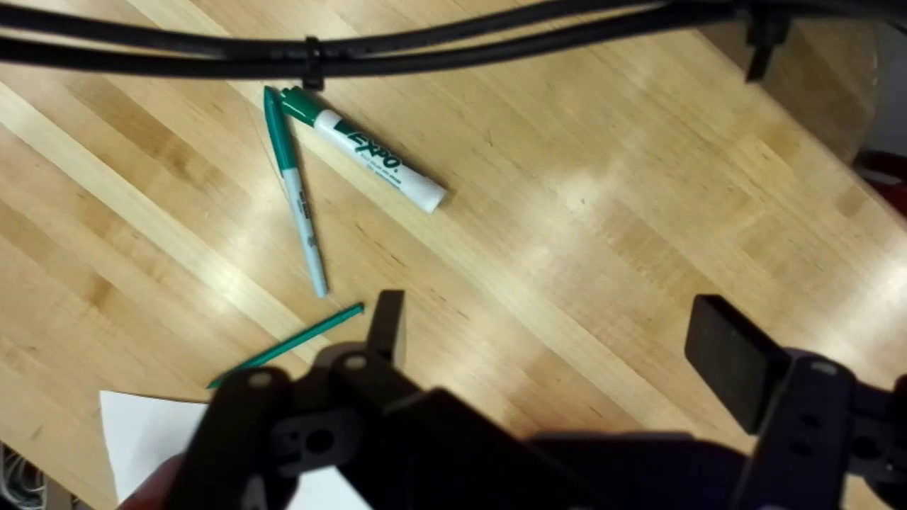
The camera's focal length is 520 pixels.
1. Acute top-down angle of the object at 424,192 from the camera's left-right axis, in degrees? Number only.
34
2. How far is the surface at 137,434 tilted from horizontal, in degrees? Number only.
1
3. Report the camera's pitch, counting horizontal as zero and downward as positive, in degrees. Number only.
72
